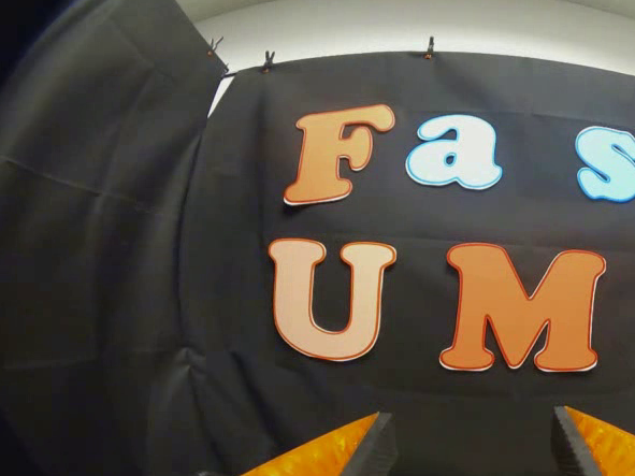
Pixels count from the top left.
How far away from the viewer does pixel (275, 131) sit?
1) 94.9 cm
2) 199.6 cm
1
Would you say pixel (633, 45) or pixel (395, 388) is farther from the camera?
1) pixel (633, 45)
2) pixel (395, 388)
1
am i right that pixel (226, 117) is further from camera than pixel (604, 130)
1) No
2) Yes
2
Which of these is closer to the viewer: pixel (596, 243) or pixel (248, 132)?
1) pixel (248, 132)
2) pixel (596, 243)
2
How far apart, point to point, are pixel (275, 131) and pixel (395, 388)?
1) 80.9 cm
2) 46.7 cm
3) 140.1 cm
1
Estimate, in the real 3D scene, the distance from pixel (604, 130) to pixel (248, 132).
1) 175.8 cm
2) 99.3 cm
3) 56.1 cm
2
